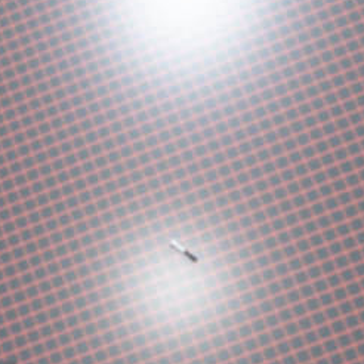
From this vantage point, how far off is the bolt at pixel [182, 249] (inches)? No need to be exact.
13 in.

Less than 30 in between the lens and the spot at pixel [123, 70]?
Yes.

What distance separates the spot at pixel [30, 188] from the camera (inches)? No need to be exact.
13 in.

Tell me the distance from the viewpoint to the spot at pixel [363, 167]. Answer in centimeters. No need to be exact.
34 cm.

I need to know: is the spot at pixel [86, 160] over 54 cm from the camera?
No.

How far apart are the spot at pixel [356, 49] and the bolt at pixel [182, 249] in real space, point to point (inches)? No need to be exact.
6 in.

